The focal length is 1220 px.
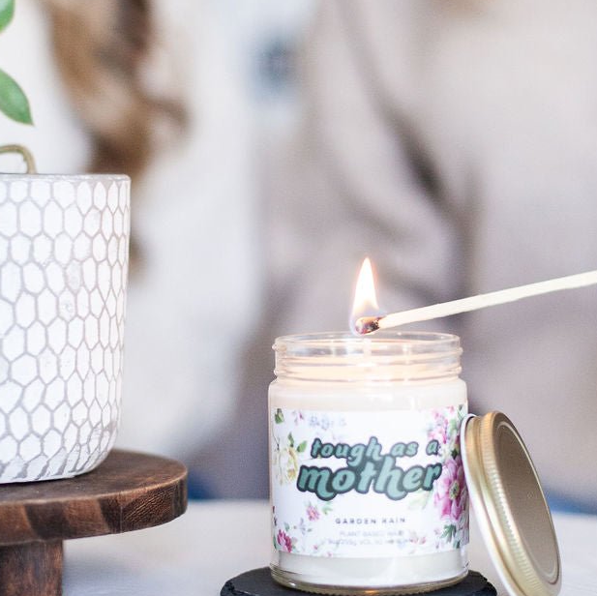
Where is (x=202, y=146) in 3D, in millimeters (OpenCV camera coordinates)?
(-120, -190, 1535)

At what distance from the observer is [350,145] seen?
1.43 m

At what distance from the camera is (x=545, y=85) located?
4.26 feet

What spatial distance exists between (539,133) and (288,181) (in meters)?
0.34

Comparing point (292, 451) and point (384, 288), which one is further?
point (384, 288)

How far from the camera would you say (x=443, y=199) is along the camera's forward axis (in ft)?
4.60

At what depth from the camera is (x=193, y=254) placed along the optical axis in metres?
1.50

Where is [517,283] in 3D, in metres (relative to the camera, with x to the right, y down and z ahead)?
(0.23, -0.02, 1.32)

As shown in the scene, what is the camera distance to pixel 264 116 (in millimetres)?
1614

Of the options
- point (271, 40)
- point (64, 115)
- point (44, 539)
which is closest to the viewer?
point (44, 539)

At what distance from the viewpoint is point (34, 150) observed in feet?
4.38

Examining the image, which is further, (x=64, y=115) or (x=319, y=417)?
(x=64, y=115)

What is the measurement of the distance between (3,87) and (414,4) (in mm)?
914

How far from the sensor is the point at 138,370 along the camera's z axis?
57.2 inches

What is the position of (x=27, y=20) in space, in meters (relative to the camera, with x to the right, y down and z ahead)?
(-0.30, -0.31, 1.37)

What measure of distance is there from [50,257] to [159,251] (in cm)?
93

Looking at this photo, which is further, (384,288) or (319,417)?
(384,288)

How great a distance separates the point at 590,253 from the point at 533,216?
71 millimetres

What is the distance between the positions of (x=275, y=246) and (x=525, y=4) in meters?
0.40

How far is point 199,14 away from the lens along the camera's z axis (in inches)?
61.0

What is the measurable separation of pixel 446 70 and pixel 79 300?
2.82 feet

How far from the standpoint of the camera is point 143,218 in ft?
4.82

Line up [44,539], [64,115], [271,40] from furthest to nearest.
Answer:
[271,40], [64,115], [44,539]
